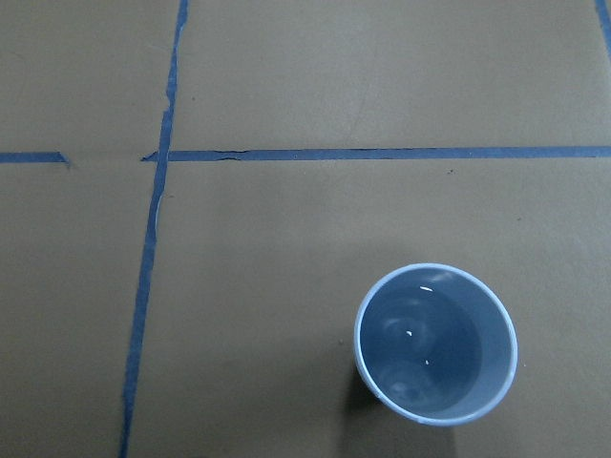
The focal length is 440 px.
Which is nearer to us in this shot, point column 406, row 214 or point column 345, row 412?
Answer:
That would be point column 345, row 412.
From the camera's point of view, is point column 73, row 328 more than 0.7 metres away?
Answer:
no
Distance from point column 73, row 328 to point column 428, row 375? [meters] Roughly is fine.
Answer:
Somewhere around 0.26 metres.
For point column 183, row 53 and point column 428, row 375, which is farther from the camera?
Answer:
Farther: point column 183, row 53
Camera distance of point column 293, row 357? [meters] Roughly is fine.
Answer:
0.32 metres or so.
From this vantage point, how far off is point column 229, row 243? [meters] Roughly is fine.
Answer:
Depth: 0.35 metres.
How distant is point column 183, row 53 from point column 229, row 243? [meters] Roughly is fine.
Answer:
approx 0.20 metres
